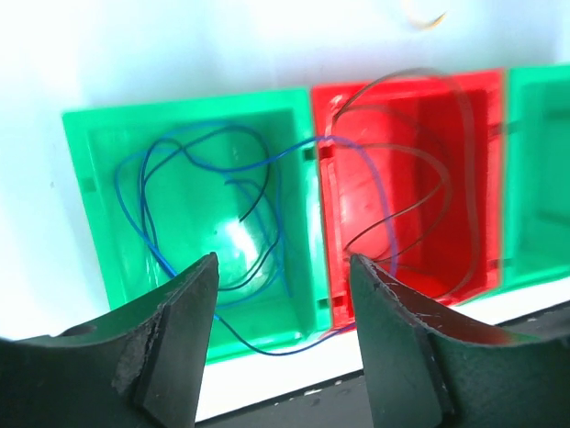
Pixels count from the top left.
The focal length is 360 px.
Prompt: Which lies at the greater depth: point (415, 141) or point (46, 263)?
Response: Point (415, 141).

Prompt: how far is point (46, 263) from point (263, 242) in real life
(Unit: meters) Round it.
Response: ~0.15 metres.

Prompt: What's the camera's distance to point (325, 121)? (Unit: meters) Round it.
Response: ~0.20 metres.

